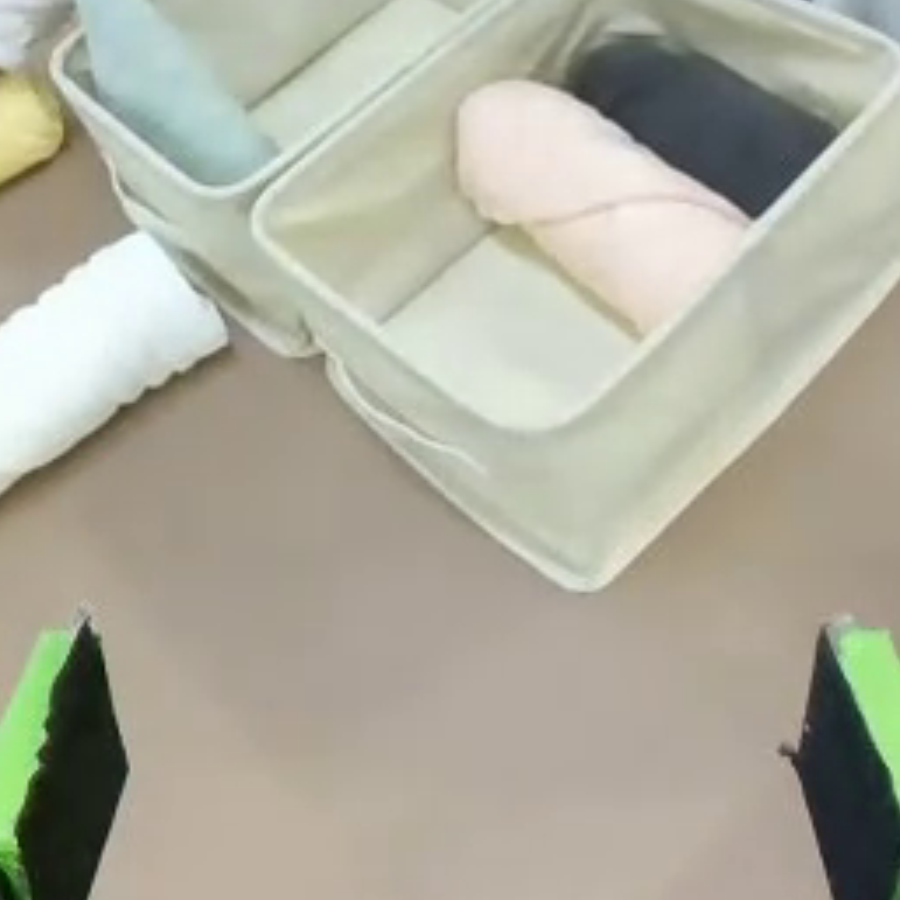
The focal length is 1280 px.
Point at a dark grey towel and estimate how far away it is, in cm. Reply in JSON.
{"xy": [688, 106], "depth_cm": 68.9}
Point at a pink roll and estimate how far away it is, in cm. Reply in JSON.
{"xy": [635, 229], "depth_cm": 64.2}
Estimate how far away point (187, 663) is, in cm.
64.1
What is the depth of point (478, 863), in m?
0.54
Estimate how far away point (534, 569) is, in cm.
62.6
